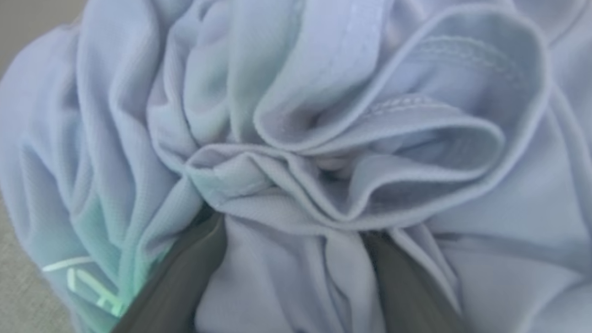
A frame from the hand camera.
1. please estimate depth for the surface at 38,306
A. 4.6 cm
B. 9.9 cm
B
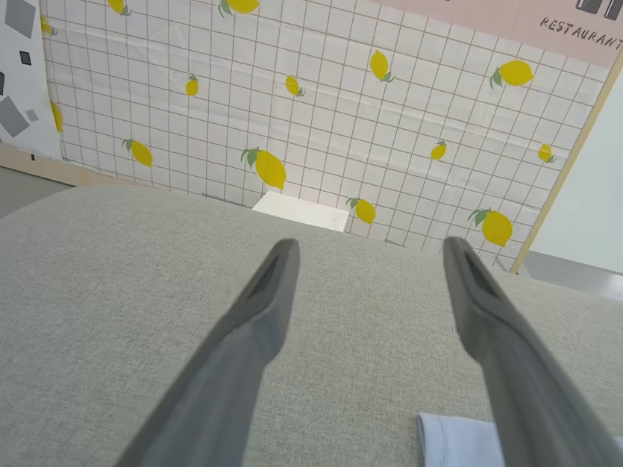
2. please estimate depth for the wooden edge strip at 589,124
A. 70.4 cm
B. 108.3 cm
A
